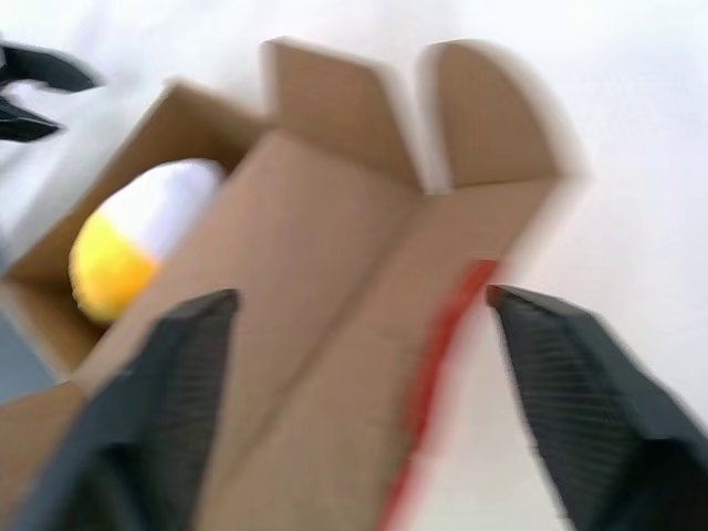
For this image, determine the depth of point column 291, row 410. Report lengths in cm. 14.2
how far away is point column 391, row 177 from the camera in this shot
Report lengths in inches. 8.4
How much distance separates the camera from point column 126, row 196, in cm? 23.3
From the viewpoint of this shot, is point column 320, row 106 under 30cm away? Yep
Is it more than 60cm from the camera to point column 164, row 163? Nope
